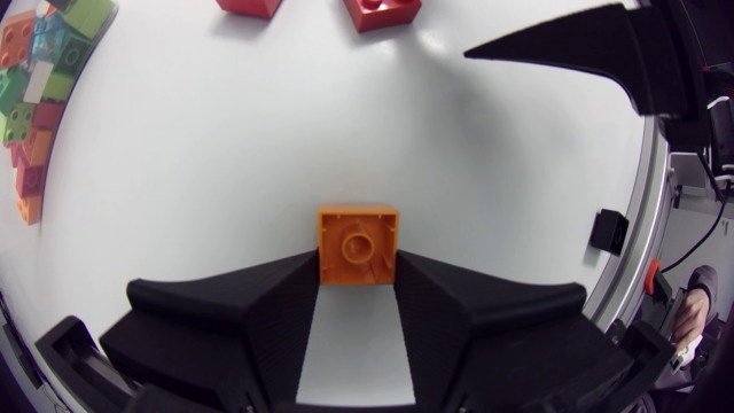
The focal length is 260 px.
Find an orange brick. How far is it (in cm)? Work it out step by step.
Location: (358, 227)
Opposite edges: (319, 244), (396, 244)
Size in the image = 396 − 319 = 77 px
Physical size ≈ 3.2 cm
Depth = focal length × physical size / size in the image = 260 × 3.2 / 77 = 10.8 cm
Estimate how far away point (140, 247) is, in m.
0.114
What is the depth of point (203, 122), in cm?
11.3
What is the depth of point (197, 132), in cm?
11.3
